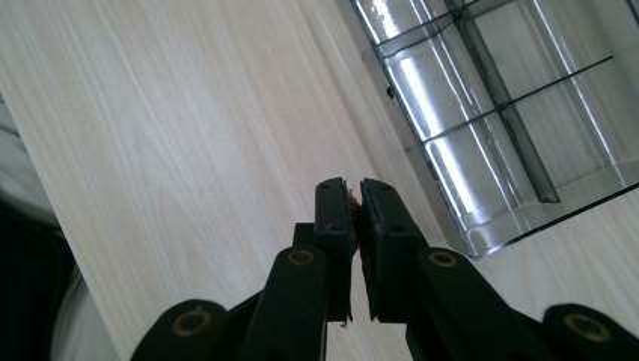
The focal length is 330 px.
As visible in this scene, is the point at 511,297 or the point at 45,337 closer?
the point at 511,297

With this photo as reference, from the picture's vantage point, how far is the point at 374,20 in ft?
0.668

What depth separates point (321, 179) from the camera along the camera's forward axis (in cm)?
20.4

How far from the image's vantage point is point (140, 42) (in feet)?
0.684

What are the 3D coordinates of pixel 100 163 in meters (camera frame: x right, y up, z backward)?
(-0.139, 0.011, -0.207)

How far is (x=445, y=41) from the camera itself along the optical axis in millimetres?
201

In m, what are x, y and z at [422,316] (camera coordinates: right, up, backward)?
(0.021, -0.028, -0.066)

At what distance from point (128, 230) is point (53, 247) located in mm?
147

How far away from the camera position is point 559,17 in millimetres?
198

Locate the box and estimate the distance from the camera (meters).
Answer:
(520, 113), 0.199 meters

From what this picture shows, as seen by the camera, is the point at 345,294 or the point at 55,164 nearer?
the point at 345,294

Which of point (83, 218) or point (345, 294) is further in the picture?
point (83, 218)

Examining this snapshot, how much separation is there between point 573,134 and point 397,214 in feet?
0.592

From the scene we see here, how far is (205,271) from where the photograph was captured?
205 millimetres

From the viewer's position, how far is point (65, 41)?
210 millimetres

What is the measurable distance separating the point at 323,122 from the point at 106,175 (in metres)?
0.142

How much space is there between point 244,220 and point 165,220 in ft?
0.167

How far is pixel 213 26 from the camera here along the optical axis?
208mm
